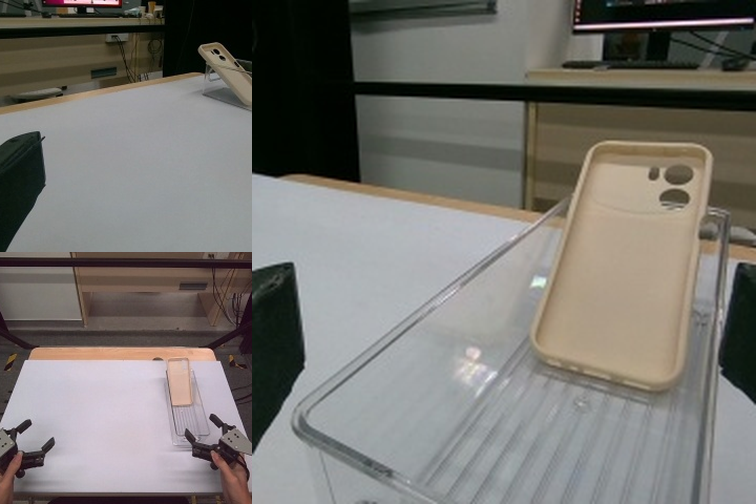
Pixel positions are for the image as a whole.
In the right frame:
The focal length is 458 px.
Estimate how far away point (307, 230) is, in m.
0.47
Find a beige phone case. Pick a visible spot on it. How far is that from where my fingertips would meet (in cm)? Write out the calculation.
Where the fingertips would meet: at (505, 278), depth ≈ 11.2 cm
Beige phone case: at (624, 269), depth ≈ 26.8 cm
Ahead = object depth - fingertip depth = 26.8 - 11.2 = 15.6 cm
Right of the fingertips ≈ 8.3 cm
Down from the fingertips ≈ 0.4 cm
Total distance = √(ahead² + right² + down²) = √(15.6² + 8.3² + 0.4²) = 17.7 cm
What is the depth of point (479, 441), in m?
0.20
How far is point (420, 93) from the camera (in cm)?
132.6
